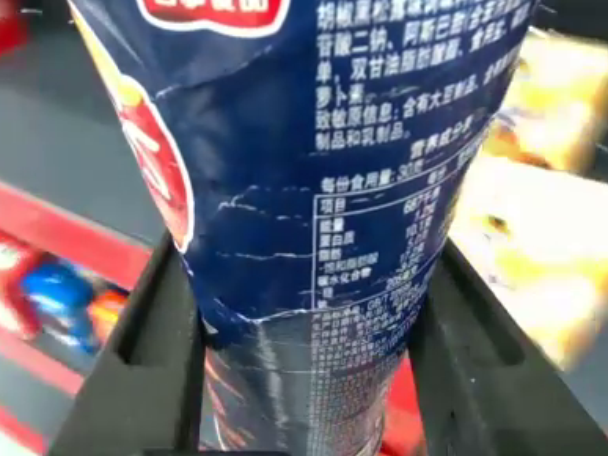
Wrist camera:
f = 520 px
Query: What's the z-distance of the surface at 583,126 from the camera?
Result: Roughly 0.356 meters.
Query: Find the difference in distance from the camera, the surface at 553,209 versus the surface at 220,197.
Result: Roughly 0.169 meters.
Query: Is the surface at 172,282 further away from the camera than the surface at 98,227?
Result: Nope.
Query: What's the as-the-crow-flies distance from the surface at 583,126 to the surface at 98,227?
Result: Roughly 0.372 meters.
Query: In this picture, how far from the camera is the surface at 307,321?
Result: Roughly 0.079 meters.
